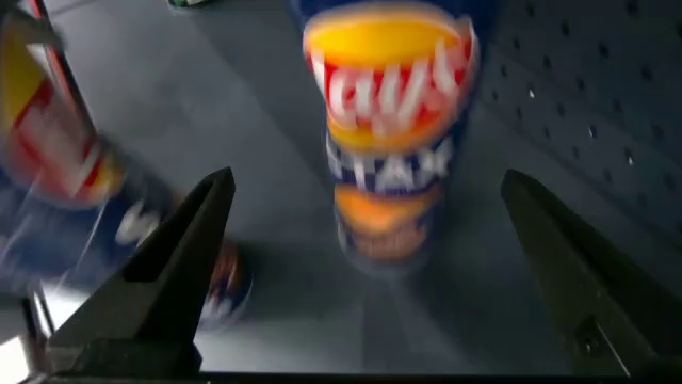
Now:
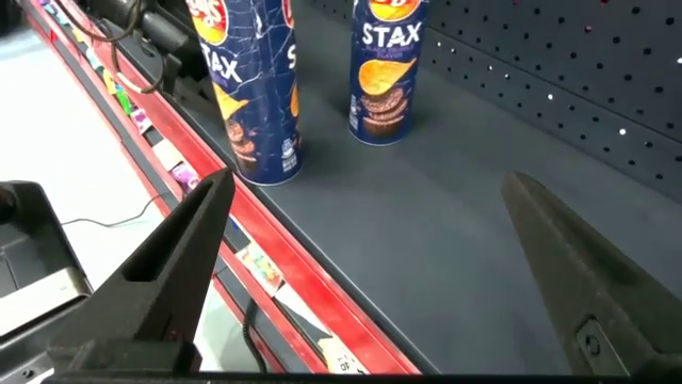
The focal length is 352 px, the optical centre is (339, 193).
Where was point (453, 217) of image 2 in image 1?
out of view
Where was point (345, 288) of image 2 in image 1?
out of view
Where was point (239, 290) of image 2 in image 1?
hidden
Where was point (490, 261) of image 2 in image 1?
out of view
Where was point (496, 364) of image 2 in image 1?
out of view
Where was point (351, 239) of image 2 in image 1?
out of view
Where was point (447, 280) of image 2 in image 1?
out of view
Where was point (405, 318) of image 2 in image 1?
out of view
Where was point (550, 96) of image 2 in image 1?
out of view
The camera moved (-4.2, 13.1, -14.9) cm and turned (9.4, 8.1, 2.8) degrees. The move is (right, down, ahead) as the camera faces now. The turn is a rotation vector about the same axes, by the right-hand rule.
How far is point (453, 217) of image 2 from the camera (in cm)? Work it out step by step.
In image 1: out of view, so can't triangulate
Estimated depth ≈ 30.8 cm
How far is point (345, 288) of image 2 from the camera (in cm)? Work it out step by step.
In image 1: out of view, so can't triangulate
Estimated depth ≈ 26.5 cm
